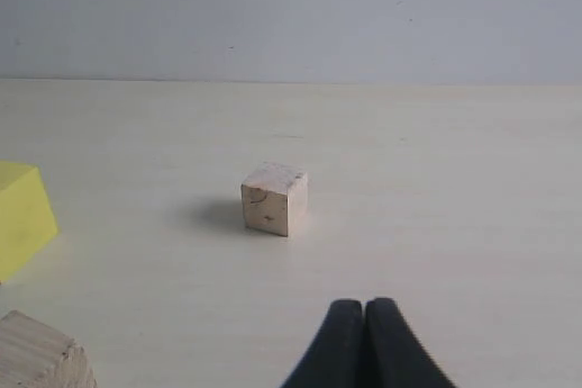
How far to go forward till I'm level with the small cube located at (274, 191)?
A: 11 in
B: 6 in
A

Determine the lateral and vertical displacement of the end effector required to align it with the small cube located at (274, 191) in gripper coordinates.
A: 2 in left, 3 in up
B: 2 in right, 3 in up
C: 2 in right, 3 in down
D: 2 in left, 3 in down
D

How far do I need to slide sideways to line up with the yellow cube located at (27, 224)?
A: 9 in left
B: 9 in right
A

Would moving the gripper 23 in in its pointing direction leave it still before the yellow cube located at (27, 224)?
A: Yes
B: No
B

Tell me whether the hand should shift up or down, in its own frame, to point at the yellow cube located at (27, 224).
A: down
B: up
A

